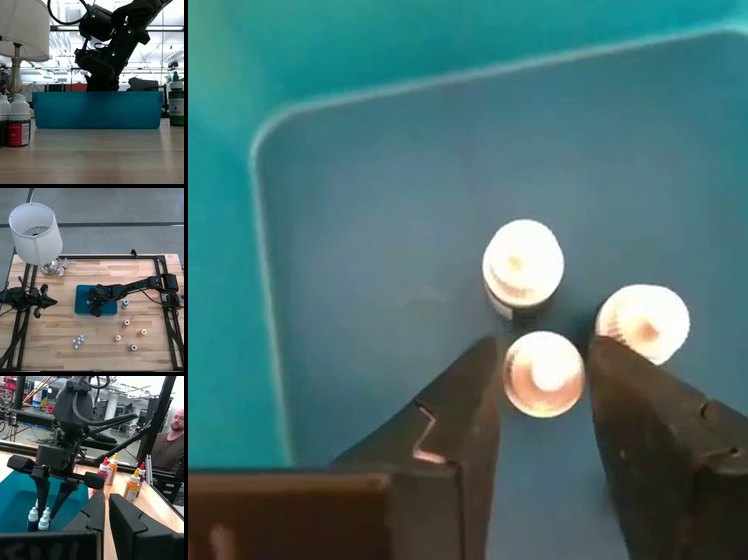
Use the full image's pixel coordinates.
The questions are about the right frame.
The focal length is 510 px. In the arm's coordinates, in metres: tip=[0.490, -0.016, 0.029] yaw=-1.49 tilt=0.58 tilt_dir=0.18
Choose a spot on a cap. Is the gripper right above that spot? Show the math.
Cap: at (544, 375)
Where the gripper would land: (554, 365)
Error right in the image ≈ -0.002 m
Error up in the image ≈ -0.003 m
Image right, in the arm's axes = (cos(yaw), sin(yaw)) = (cos(-1.49), sin(-1.49)) = (0.081, -0.997)
Image up, in the arm's axes = (-sin(yaw), cos(yaw)) = (0.997, 0.081)
Move = error right × image right + error up × image up = -0.002 × (0.081, -0.997) + (-0.003) × (0.997, 0.081) = (-0.003, 0.002) m
New position = tip + move = (0.490, -0.016) + (-0.003, 0.002) = (0.487, -0.014) m
Distance to move = √((-0.003)² + 0.002²) = 0.004 m
Lined up (within 0.02 m)? 0.004 < 0.02, so yes
